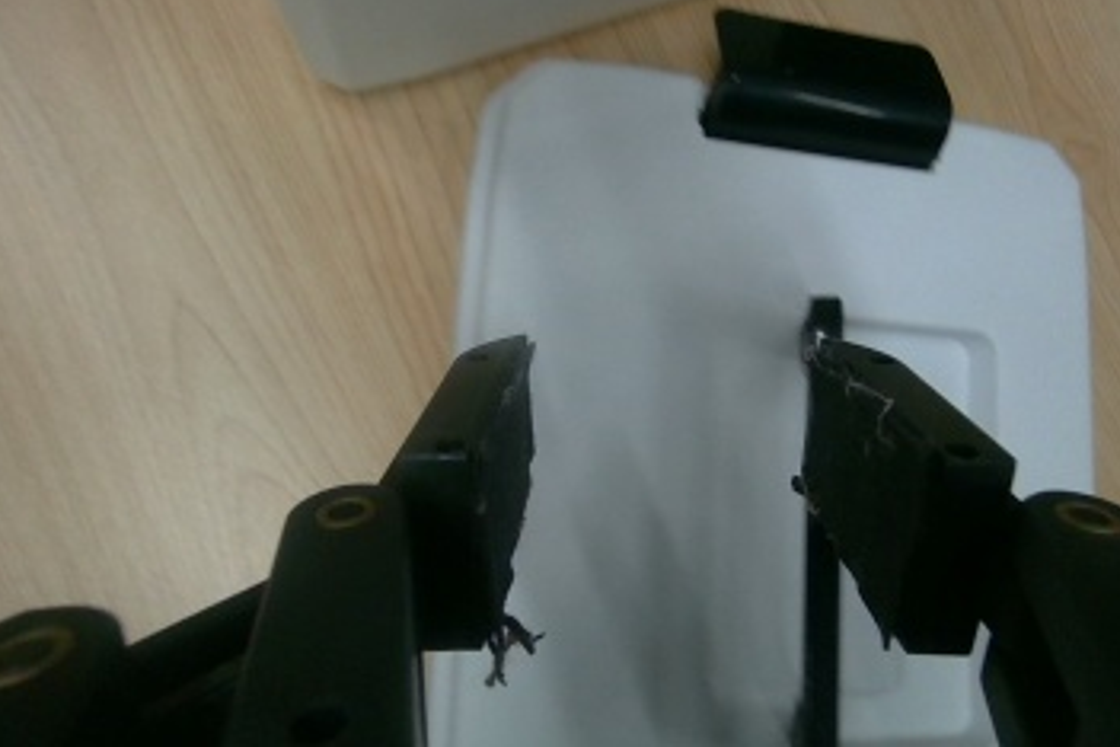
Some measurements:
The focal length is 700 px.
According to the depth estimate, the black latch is 18 centimeters from the camera.
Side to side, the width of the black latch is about 3 centimeters.
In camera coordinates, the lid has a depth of 17 centimeters.
